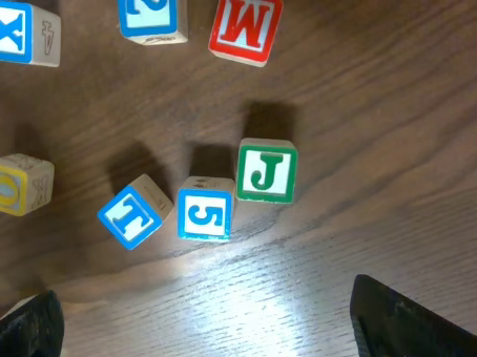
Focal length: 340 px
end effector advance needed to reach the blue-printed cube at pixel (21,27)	13 centimetres
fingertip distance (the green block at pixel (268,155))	10 centimetres
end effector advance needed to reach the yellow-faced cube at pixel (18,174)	12 centimetres
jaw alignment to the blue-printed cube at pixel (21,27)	9 centimetres left, 7 centimetres up
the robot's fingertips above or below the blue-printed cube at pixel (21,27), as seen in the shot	below
